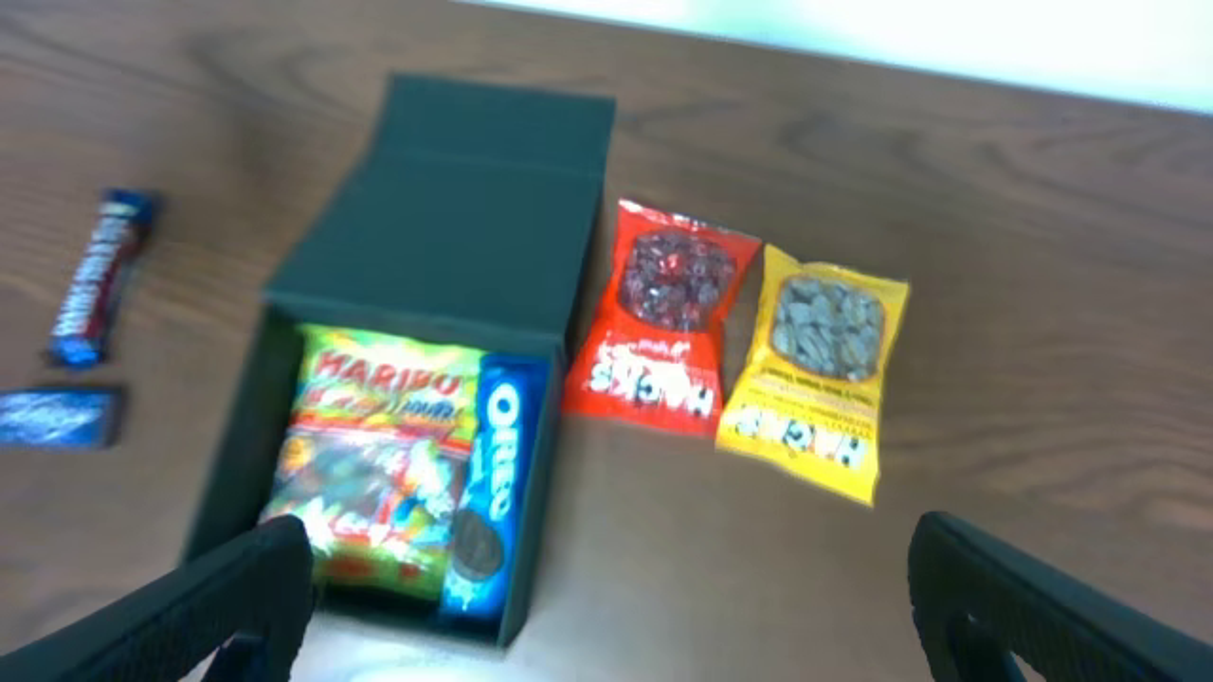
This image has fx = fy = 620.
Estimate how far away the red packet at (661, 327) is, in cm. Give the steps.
Real size ~ 15.8 cm
Opposite edges: (636, 420), (693, 218)
Apparent size = sqrt((693 - 636)**2 + (420 - 218)**2) = 210 px
Distance from the camera = focal length * real size / apparent size = 620 * 15.8 / 210 = 46.6 cm
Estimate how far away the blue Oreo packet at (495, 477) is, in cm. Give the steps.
Real size ~ 16.5 cm
Opposite edges: (470, 618), (517, 357)
Apparent size = sqrt((517 - 470)**2 + (618 - 357)**2) = 265 px
Distance from the camera = focal length * real size / apparent size = 620 * 16.5 / 265 = 38.6 cm
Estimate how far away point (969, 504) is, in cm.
43.0
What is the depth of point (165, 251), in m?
0.491
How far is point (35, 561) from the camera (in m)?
0.425
